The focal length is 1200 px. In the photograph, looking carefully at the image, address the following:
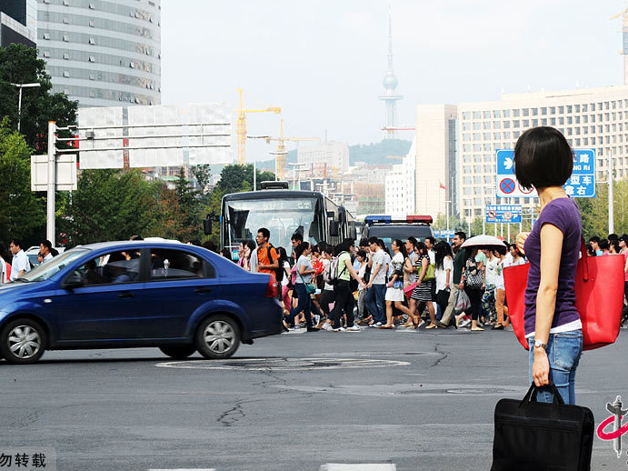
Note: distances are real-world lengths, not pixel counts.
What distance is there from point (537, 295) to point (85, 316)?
10.7 m

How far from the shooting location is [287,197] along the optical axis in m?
33.0

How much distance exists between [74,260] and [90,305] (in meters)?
0.62

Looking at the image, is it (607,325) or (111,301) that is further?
(111,301)

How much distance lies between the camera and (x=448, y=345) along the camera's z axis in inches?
753

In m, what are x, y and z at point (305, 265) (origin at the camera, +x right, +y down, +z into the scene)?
(-0.16, 0.59, 24.23)

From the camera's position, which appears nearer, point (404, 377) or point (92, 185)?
point (404, 377)

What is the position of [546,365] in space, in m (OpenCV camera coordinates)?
(0.97, 0.54, 5.03)

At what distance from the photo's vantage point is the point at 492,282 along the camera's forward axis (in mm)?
24573

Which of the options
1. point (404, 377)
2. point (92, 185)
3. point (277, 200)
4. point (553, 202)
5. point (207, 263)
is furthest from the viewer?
point (92, 185)

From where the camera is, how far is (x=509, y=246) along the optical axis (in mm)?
24451

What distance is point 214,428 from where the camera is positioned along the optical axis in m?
9.09

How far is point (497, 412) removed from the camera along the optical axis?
4903 millimetres

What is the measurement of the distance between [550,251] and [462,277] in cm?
1925

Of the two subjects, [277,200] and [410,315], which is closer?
[410,315]

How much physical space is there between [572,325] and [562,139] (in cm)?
79

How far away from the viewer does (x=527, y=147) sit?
16.9 feet

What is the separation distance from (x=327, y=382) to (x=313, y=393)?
3.68ft

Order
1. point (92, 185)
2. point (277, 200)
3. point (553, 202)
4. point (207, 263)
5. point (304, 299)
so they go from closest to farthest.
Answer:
point (553, 202) → point (207, 263) → point (304, 299) → point (277, 200) → point (92, 185)

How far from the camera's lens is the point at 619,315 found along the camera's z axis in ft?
16.8

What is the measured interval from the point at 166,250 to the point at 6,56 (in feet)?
189

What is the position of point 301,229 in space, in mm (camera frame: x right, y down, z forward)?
(-347, -161, 32842)

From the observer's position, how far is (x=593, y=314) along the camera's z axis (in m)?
5.13
